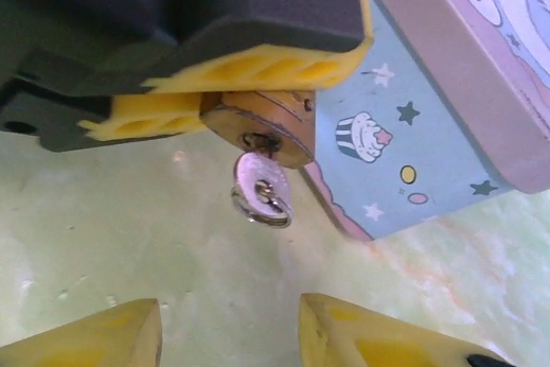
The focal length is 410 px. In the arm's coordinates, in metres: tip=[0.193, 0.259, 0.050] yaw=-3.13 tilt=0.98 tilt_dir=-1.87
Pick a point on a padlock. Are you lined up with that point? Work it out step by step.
Padlock: pixel (267, 117)
Spot straight below the gripper: (174, 330)
Offset right in the picture: about -0.002 m
Offset up in the picture: about 0.037 m
Picture right, in the arm's axes = (cos(yaw), sin(yaw)) = (cos(-3.13), sin(-3.13)) = (-1.000, -0.012)
Picture up, in the arm's axes = (-sin(yaw), cos(yaw)) = (0.012, -1.000)
Move = offset right * picture right + offset up * picture up = -0.002 * (-1.000, -0.012) + 0.037 * (0.012, -1.000) = (0.002, -0.037) m
Target = tip + move = (0.193, 0.259) + (0.002, -0.037) = (0.195, 0.222) m
Distance to move = sqrt(0.002^2 + (-0.037)^2) = 0.037 m
Lined up (within 0.02 m)? 0.037 >= 0.02, so no
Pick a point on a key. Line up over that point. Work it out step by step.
Key: pixel (260, 186)
Spot straight below the gripper: (174, 330)
Offset right in the picture: about -0.001 m
Offset up in the picture: about 0.024 m
Picture right, in the arm's axes = (cos(yaw), sin(yaw)) = (cos(-3.13), sin(-3.13)) = (-1.000, -0.012)
Picture up, in the arm's axes = (-sin(yaw), cos(yaw)) = (0.012, -1.000)
Move = offset right * picture right + offset up * picture up = -0.001 * (-1.000, -0.012) + 0.024 * (0.012, -1.000) = (0.001, -0.024) m
Target = tip + move = (0.193, 0.259) + (0.001, -0.024) = (0.194, 0.235) m
Distance to move = sqrt(0.001^2 + (-0.024)^2) = 0.024 m
Lined up before the move (within 0.02 m)? 0.024 >= 0.02, so no
